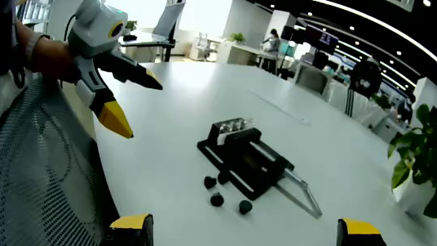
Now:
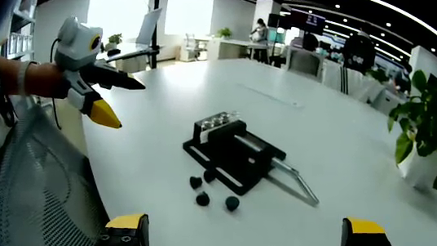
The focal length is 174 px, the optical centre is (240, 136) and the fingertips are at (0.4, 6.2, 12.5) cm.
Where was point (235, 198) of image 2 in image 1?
[248, 202]
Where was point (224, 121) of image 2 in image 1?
[241, 127]
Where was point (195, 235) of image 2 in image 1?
[206, 234]
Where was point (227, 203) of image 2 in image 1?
[240, 207]
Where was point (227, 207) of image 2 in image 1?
[240, 210]
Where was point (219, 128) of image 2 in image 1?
[237, 133]
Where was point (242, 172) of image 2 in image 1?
[253, 178]
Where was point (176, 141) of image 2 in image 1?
[191, 140]
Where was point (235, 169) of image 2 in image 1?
[246, 174]
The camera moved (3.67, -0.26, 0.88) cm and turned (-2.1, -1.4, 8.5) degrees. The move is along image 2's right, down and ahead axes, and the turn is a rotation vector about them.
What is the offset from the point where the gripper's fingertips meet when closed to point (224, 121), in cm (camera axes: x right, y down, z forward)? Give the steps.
In image 1: (241, 127)
Lens distortion: small
With the camera's turn undone = (241, 127) rotated by (2.1, 1.4, -8.5) degrees = (243, 120)
Disparity in x = 243 - 224 = 19 px
Pixels from centre = 243 - 240 = 3 px
Depth = (focal length × move right - pixels from centre × move ahead) / disparity = (174 × 3.67 - 3 × 0.88) / 19 = (638.58 - 2.64) / 19 = 635.94 / 19 = 33.5 cm
Right of the camera = (x - centre x) × depth / focal length = (224 - 240) × 33.5 / 174 = -3.1 cm
Down from the camera = (y - centre y) × depth / focal length = (121 - 136) × 33.5 / 174 = -2.9 cm
Offset = (right, down, depth) - fingertips = (-3.1, -2.9, 33.5) - (0.4, 6.2, 12.5) = (-3.5, -9.1, 21.0) cm
Between the fingers? no
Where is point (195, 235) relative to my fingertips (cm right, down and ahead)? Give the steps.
In image 1: (206, 234)
Lens distortion: too large to triangulate
Depth ≈ 18.3 cm
Right of the camera ≈ -5.6 cm
Down from the camera ≈ 12.2 cm
Offset = (right, down, depth) - fingertips = (-5.6, 12.2, 18.3) - (0.4, 6.2, 12.5) = (-6.0, 6.0, 5.8) cm
Between the fingers? no
